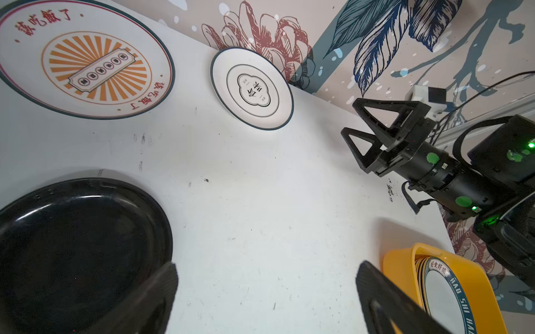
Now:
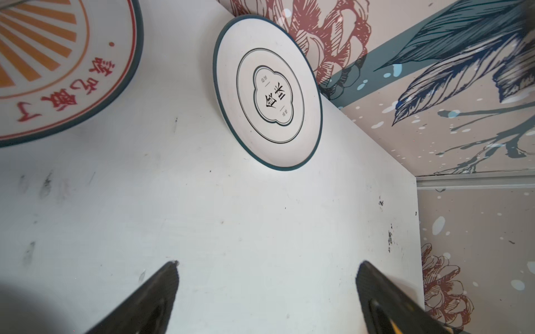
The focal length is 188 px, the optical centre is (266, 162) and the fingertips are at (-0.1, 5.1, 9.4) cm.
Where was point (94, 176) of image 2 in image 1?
[161, 135]
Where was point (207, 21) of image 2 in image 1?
[204, 57]
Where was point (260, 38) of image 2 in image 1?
[237, 59]
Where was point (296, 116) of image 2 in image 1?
[272, 99]
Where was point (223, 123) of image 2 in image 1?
[224, 108]
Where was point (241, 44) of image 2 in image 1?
[226, 65]
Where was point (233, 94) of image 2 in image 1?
[227, 92]
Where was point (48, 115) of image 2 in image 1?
[142, 106]
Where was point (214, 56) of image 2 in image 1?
[211, 74]
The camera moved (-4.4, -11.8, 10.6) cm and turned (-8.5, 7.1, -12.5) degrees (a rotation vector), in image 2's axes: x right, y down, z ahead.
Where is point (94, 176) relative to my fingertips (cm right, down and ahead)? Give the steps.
In image 1: (161, 135)
Lens distortion: small
Without the rotation = (161, 135) rotated by (8.5, -7.1, 12.5) degrees = (135, 74)
Disparity in y = 74 - 176 = -102 px
Pixels from centre = 74 - 162 = -88 px
Depth = (focal length * move down - pixels from centre * move ahead) / disparity = (188 * (-11.8) - (-88) * 10.6) / (-102) = (-2218.4 - (-932.8)) / (-102) = -1285.6 / (-102) = 12.6 cm
Right of the camera = (x - centre x) * depth / focal length = (94 - 266) * 12.6 / 188 = -11.5 cm
Down from the camera = (y - centre y) * depth / focal length = (176 - 162) * 12.6 / 188 = 0.9 cm
Offset = (right, down, depth) - fingertips = (-11.5, 0.9, 12.6) - (-0.1, 5.1, 9.4) = (-11.4, -4.2, 3.2) cm
Would the fingertips close on that exact spot? no
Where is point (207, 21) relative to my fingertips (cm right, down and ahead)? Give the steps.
In image 1: (204, 57)
Lens distortion: small, but non-square pixels can throw off triangulation
Depth by eye ≈ 20.4 cm
Right of the camera ≈ -6.4 cm
Down from the camera ≈ -14.4 cm
Offset = (right, down, depth) - fingertips = (-6.4, -14.4, 20.4) - (-0.1, 5.1, 9.4) = (-6.3, -19.5, 11.0) cm
Would the fingertips close on that exact spot? no
